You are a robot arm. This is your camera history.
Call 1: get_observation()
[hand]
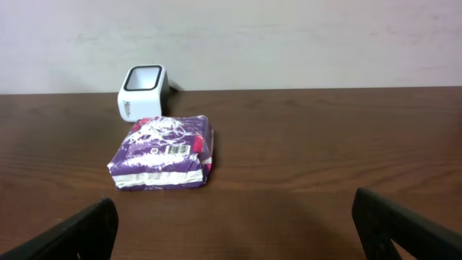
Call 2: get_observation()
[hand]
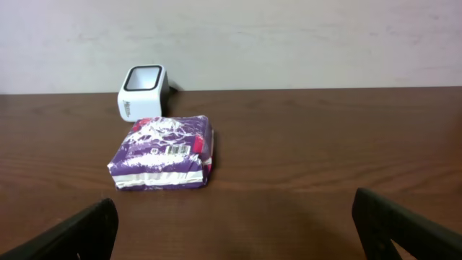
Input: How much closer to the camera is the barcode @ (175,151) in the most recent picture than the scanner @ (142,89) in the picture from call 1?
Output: 6.6 inches.
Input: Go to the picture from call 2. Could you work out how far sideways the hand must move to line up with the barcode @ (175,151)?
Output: 2.8 inches to the left.
